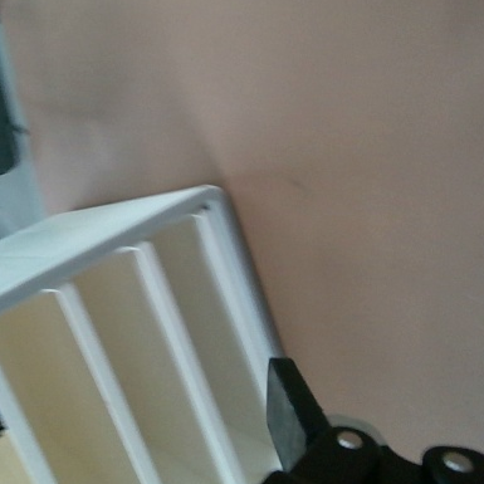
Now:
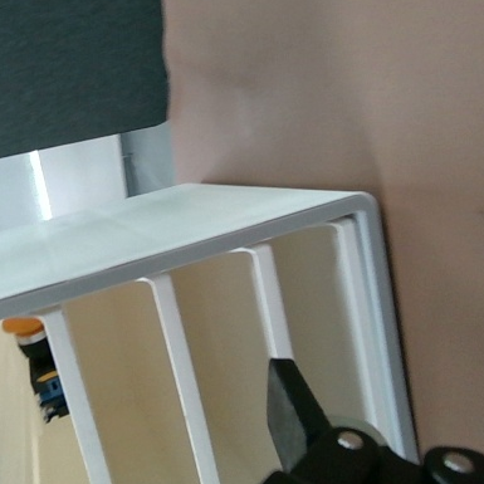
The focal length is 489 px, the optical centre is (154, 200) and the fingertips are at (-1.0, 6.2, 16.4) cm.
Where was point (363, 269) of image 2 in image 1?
[223, 246]
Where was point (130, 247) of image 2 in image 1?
[28, 266]
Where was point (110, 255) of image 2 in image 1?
[13, 277]
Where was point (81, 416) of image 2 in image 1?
[17, 427]
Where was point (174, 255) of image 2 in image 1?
[73, 263]
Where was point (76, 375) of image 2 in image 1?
[6, 390]
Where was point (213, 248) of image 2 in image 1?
[104, 250]
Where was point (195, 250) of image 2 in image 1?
[89, 256]
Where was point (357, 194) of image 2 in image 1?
[207, 187]
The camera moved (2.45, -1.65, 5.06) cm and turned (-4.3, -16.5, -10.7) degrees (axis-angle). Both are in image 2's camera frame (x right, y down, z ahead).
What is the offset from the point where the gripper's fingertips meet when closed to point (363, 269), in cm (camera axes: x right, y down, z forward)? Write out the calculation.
Match in image 1: (223, 246)
Lens distortion: small
Corrected for the turn = (223, 246) rotated by (4.3, 16.5, 10.7) degrees = (368, 238)
Shift in y = 238 - 269 = -31 px
Pixels from centre = 238 - 200 = 38 px
Depth = (focal length * move down - pixels from centre * move ahead) / shift = (489 * (-1.65) - 38 * 5.06) / (-31) = (-806.85 - 192.28) / (-31) = -999.13 / (-31) = 32.2 cm
Right of the camera = (x - centre x) * depth / focal length = (363 - 154) * 32.2 / 489 = 13.8 cm
Down from the camera = (y - centre y) * depth / focal length = (269 - 200) * 32.2 / 489 = 4.5 cm
From the fingertips = (right, down, depth) - fingertips = (13.8, 4.5, 32.2) - (-1.0, 6.2, 16.4) = (14.8, -1.7, 15.8) cm
Is that point where the fingertips would close? no
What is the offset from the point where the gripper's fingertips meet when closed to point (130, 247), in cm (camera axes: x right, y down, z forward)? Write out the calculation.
Match in image 1: (28, 266)
Lens distortion: small
Corrected for the turn = (28, 266) rotated by (4.3, 16.5, 10.7) degrees = (165, 217)
Shift in x = 165 - 130 = 35 px
Pixels from centre = 165 - 154 = 11 px
Depth = (focal length * move right - pixels from centre * move ahead) / shift = (489 * 2.45 - 11 * 5.06) / 35 = (1198.05 - 55.66) / 35 = 1142.39 / 35 = 32.6 cm
Right of the camera = (x - centre x) * depth / focal length = (130 - 154) * 32.6 / 489 = -1.6 cm
Down from the camera = (y - centre y) * depth / focal length = (247 - 200) * 32.6 / 489 = 3.1 cm
From the fingertips = (right, down, depth) - fingertips = (-1.6, 3.1, 32.6) - (-1.0, 6.2, 16.4) = (-0.6, -3.1, 16.2) cm
Is that point where the fingertips would close? no
